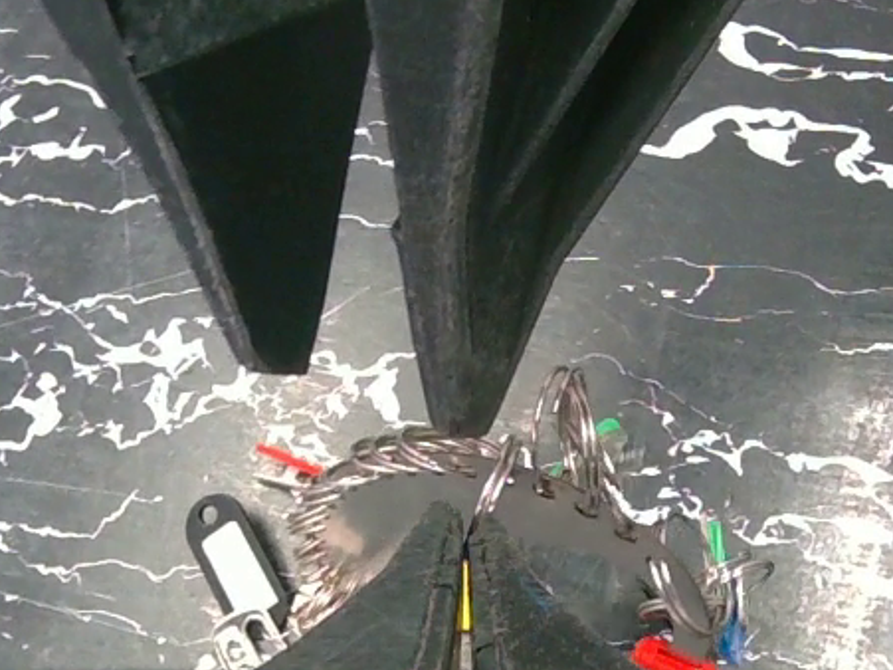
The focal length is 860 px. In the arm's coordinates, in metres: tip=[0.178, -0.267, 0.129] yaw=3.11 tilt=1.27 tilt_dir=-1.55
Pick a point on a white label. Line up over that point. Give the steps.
White label: pixel (232, 559)
Where the gripper would land: (530, 624)
Error right in the image: about -0.097 m
Error up in the image: about 0.022 m
Image right, in the arm's axes = (cos(yaw), sin(yaw)) = (cos(3.11), sin(3.11)) = (-1.000, 0.032)
Image up, in the arm's axes = (-sin(yaw), cos(yaw)) = (-0.032, -1.000)
Move = error right * image right + error up * image up = -0.097 * (-1.000, 0.032) + 0.022 * (-0.032, -1.000) = (0.096, -0.025) m
Target = tip + move = (0.178, -0.267) + (0.096, -0.025) = (0.274, -0.292) m
Length of the move = sqrt(0.096^2 + (-0.025)^2) = 0.099 m
Lined up to begin with (within 0.02 m)? 0.099 >= 0.02, so no
